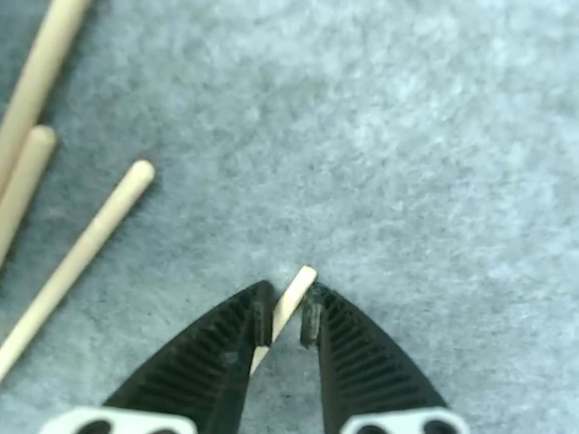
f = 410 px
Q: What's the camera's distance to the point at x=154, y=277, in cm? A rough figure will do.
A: Estimated at 11cm.
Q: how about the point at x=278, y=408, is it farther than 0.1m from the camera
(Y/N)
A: Y
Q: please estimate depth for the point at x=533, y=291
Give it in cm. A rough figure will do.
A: About 12cm from the camera.
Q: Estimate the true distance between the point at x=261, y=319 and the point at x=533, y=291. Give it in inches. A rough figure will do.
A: About 3in.
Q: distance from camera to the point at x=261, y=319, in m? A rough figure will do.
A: 0.10m from the camera.
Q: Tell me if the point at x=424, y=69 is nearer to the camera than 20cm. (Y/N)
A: Y
